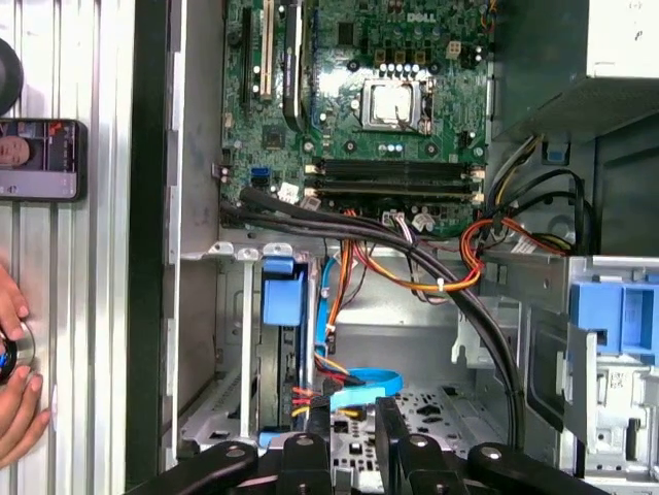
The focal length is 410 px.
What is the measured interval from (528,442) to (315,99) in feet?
1.06

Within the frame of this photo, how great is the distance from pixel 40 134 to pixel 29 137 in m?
0.01

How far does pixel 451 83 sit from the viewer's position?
37.5cm

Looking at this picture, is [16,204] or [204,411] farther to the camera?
[16,204]

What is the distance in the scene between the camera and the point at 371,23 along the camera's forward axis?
37.5 centimetres

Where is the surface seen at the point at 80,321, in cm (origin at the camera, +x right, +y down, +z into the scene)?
(-25.1, 6.9, 40.6)

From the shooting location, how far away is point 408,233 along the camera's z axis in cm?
32.8

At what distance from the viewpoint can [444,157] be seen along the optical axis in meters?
0.38

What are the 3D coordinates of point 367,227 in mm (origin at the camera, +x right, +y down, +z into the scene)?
(29, -20, 319)

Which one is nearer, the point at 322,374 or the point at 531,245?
the point at 322,374

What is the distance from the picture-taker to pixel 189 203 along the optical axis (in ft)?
1.03

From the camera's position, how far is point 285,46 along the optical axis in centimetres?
31.2

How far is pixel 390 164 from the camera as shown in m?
0.37

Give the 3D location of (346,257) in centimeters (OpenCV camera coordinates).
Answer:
(1.3, 0.4, 32.5)

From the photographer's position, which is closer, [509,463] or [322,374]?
[509,463]

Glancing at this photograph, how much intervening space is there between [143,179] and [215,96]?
0.555 feet

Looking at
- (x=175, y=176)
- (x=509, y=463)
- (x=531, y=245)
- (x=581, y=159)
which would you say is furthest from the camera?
(x=581, y=159)

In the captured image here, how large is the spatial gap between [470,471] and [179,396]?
23.7 cm

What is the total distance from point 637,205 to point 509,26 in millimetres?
184

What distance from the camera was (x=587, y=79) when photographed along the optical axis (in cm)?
23.8

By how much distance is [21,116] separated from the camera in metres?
0.40

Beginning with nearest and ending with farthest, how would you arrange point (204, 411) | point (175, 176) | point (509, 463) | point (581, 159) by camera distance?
1. point (509, 463)
2. point (175, 176)
3. point (204, 411)
4. point (581, 159)

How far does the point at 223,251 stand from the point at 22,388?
12.15 inches
